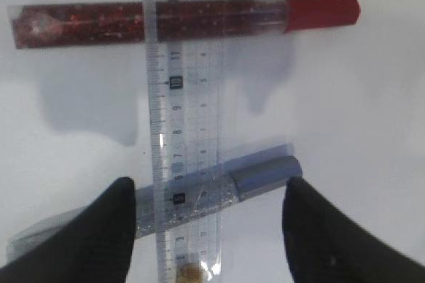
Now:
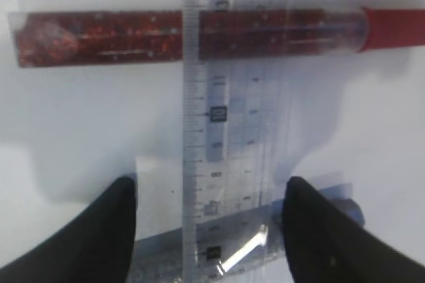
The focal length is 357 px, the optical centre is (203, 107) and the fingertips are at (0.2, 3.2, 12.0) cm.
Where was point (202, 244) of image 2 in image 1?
[169, 191]
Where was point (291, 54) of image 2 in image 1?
[230, 34]
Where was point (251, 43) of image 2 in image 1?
[197, 25]
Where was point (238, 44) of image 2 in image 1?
[187, 26]
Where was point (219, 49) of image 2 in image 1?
[173, 31]
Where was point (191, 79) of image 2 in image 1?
[152, 54]
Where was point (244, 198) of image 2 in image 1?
[201, 151]
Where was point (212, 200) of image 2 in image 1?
[175, 153]
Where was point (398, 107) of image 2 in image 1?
[324, 77]
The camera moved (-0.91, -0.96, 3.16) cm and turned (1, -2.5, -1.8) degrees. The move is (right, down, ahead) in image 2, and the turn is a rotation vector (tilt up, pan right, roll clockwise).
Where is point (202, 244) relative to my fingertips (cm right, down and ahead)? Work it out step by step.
In image 1: (169, 191)
Lens distortion: small
Without the rotation = (169, 191) rotated by (-1, 2.5, 1.8) degrees = (182, 196)
Shift in y = 196 - 244 = -48 px
Pixels from centre = 196 - 107 = 89 px
Depth = (focal length * move down - pixels from centre * move ahead) / shift = (357 * (-0.96) - 89 * 3.16) / (-48) = (-342.72 - 281.24) / (-48) = -623.96 / (-48) = 13.0 cm
Right of the camera = (x - centre x) * depth / focal length = (202 - 203) * 13.0 / 357 = 0.0 cm
Down from the camera = (y - centre y) * depth / focal length = (244 - 107) * 13.0 / 357 = 5.0 cm
Offset = (right, down, depth) - fingertips = (0.0, 5.0, 13.0) - (0.2, 3.2, 12.0) = (-0.2, 1.8, 1.0) cm
If I closed now, would that point be between the fingertips? no
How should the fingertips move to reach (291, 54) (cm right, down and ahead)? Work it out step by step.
In image 1: (230, 34)
Lens distortion: small
Without the rotation = (230, 34) rotated by (-1, 2.5, 1.8) degrees = (248, 41)
Shift in x = 248 - 291 = -43 px
Pixels from centre = 248 - 203 = 45 px
Depth = (focal length * move right - pixels from centre * move ahead) / shift = (357 * (-0.91) - 45 * 3.16) / (-43) = (-324.87 - 142.2) / (-43) = -467.07 / (-43) = 10.9 cm
Right of the camera = (x - centre x) * depth / focal length = (291 - 203) * 10.9 / 357 = 2.7 cm
Down from the camera = (y - centre y) * depth / focal length = (54 - 107) * 10.9 / 357 = -1.6 cm
Offset = (right, down, depth) - fingertips = (2.7, -1.6, 10.9) - (0.2, 3.2, 12.0) = (2.5, -4.8, -1.1) cm
If I closed now, would that point be between the fingertips? no
